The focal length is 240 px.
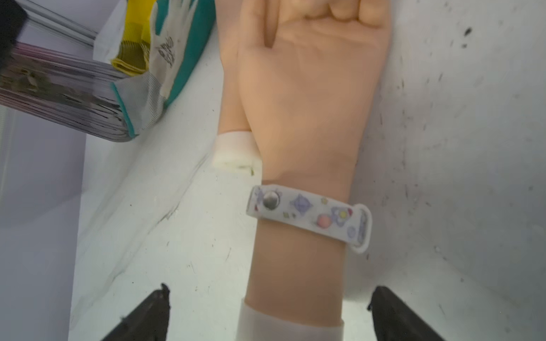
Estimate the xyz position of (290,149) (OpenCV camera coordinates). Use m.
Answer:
(0.009, -0.011, 0.123)

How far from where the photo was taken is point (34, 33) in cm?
52.9

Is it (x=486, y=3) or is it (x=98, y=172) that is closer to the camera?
(x=486, y=3)

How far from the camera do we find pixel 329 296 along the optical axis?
0.11 metres

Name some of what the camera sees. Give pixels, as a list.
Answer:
- white bracelet (307,214)

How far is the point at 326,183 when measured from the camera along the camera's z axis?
119mm

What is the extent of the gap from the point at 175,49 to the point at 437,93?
26.9 cm

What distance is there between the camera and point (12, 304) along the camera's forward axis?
1.497 feet

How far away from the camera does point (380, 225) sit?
5.44 inches

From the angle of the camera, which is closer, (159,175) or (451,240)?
(451,240)

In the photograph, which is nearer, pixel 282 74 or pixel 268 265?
pixel 268 265

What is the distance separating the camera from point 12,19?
12.6 centimetres

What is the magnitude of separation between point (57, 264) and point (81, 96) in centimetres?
41.3

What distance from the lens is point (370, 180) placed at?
0.14 metres

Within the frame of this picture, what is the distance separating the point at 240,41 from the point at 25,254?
63.0 centimetres

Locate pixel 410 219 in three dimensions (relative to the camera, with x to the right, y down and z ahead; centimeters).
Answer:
(7.3, 2.4, 12.9)

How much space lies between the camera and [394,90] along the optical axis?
140mm

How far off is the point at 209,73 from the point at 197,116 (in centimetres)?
4.6
